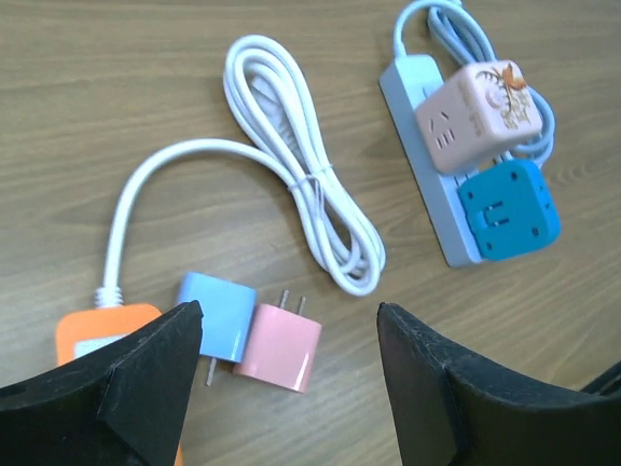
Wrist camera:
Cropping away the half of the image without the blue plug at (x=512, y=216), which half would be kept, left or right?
right
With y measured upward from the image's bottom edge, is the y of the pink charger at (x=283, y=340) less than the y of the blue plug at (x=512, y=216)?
yes
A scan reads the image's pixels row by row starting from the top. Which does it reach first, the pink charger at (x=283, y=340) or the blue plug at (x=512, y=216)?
the blue plug
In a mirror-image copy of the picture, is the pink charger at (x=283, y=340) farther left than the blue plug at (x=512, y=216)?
no
